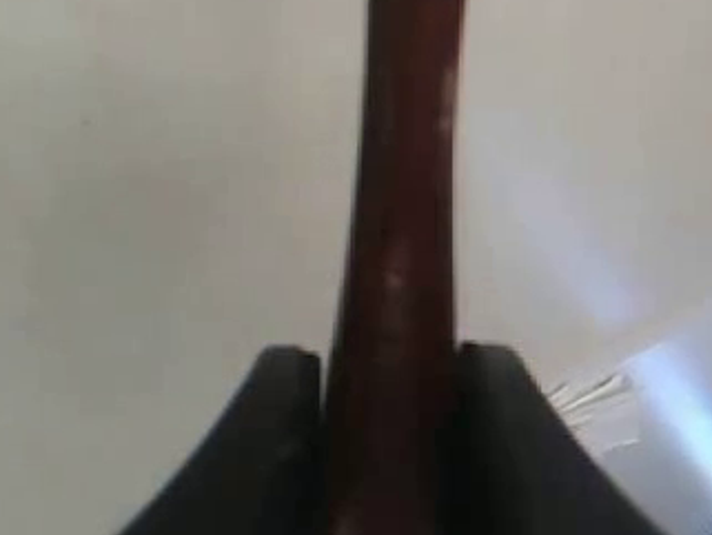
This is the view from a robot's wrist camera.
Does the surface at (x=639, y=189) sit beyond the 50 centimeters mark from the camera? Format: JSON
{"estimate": false}

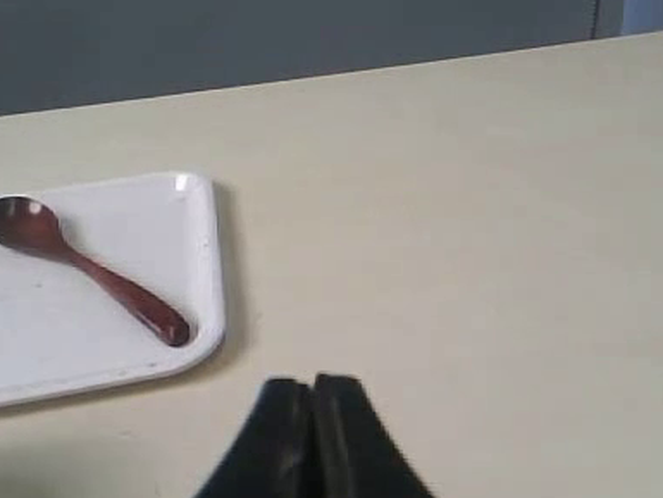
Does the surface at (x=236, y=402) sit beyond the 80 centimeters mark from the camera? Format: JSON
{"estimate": false}

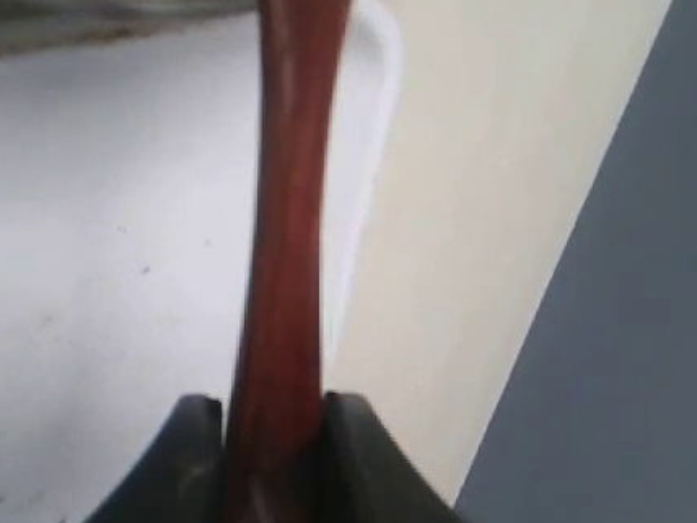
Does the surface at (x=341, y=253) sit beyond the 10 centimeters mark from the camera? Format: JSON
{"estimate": true}

